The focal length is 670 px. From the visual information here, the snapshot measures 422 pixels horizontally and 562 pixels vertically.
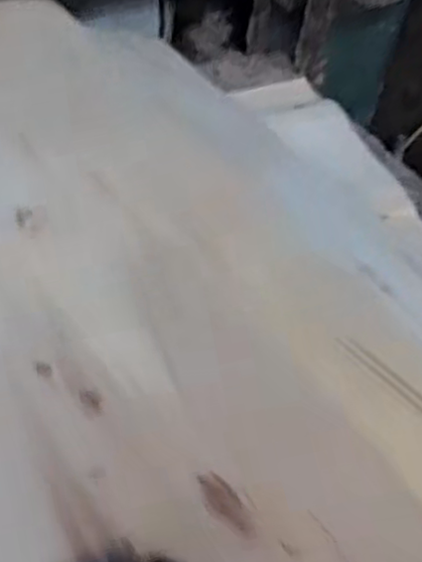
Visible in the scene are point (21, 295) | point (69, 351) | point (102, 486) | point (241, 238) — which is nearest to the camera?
point (102, 486)

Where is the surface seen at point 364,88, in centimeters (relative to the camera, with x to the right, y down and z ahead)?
(25.9, -32.6, 131.4)

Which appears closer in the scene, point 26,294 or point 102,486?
point 102,486

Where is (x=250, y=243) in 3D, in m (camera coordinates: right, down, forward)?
(0.036, -0.033, 0.703)

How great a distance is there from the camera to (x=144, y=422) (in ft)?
1.613

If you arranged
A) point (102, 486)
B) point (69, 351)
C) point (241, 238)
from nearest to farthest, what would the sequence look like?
point (102, 486) < point (69, 351) < point (241, 238)

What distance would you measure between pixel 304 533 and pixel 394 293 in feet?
1.141

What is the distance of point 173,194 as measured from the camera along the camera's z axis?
0.762 meters

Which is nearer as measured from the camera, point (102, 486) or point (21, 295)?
point (102, 486)

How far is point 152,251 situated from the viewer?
687 millimetres

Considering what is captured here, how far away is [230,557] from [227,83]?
96.3cm

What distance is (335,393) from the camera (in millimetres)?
544

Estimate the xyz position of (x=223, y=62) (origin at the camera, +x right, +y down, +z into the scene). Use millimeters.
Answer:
(13, -378, 1288)

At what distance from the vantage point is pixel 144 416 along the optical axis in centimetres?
49.7

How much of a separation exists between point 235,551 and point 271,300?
0.275 metres

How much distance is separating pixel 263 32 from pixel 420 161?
42.0 centimetres

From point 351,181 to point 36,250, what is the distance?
0.467 meters

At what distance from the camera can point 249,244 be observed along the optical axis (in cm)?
70.3

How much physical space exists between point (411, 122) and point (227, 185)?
75.2 cm

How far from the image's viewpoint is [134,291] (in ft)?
2.089

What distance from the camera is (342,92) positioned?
1.298 m

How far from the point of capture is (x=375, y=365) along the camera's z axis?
0.586 m

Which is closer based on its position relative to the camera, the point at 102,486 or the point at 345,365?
the point at 102,486
